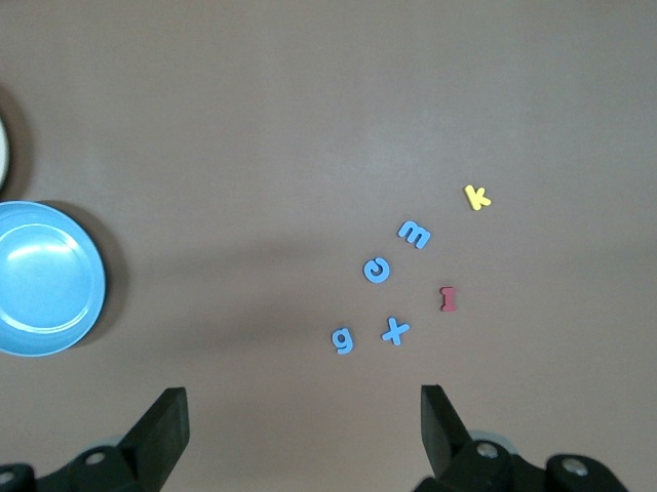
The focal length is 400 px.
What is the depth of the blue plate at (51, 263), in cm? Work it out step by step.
True span ≈ 18.5 cm
Opposite edges: (52, 208), (52, 353)
Span in the image = 353 - 208 = 145 px
Depth = focal length · true span / span in the image = 400 · 18.5 / 145 = 51.0 cm
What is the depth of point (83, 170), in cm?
50.3
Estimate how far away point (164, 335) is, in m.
0.526
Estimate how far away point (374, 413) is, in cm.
53.5
